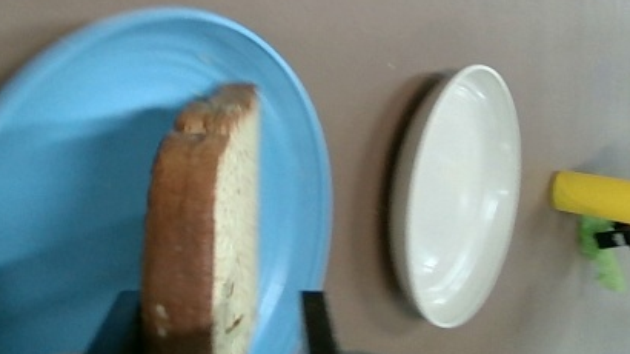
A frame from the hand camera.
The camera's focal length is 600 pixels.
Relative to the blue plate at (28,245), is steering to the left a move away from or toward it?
toward
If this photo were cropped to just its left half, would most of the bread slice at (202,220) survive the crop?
yes
